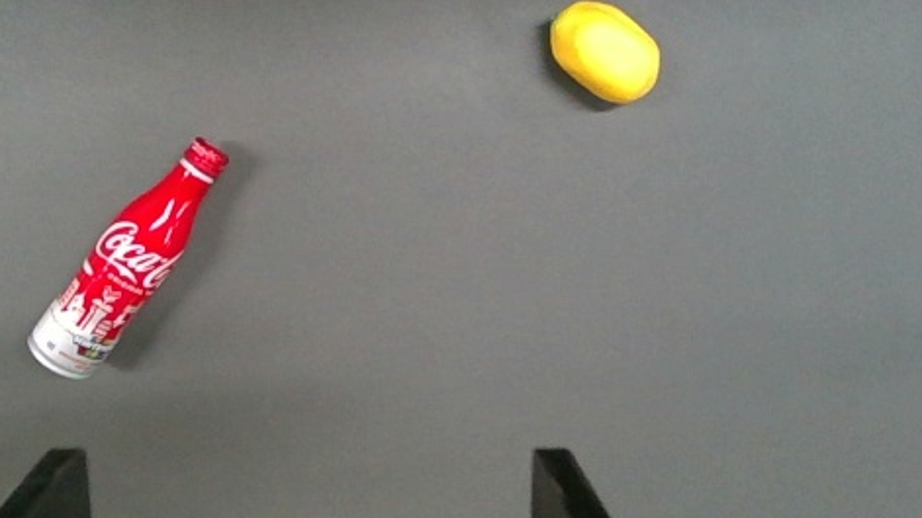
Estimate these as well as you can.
If a text caption were centered exactly between the red soda bottle seen at (x=130, y=255) and the yellow lemon, on which side of the caption would the red soda bottle seen at (x=130, y=255) be: left or right?
A: left B: right
Answer: A
Which direction, right or left, would the red soda bottle seen at (x=130, y=255) need to go to end up on the other side of the yellow lemon as seen by the camera?
A: left B: right
Answer: B
Trimming the picture strip by strip from its top, does the red soda bottle seen at (x=130, y=255) survive longer than the yellow lemon?
A: no B: yes
Answer: B
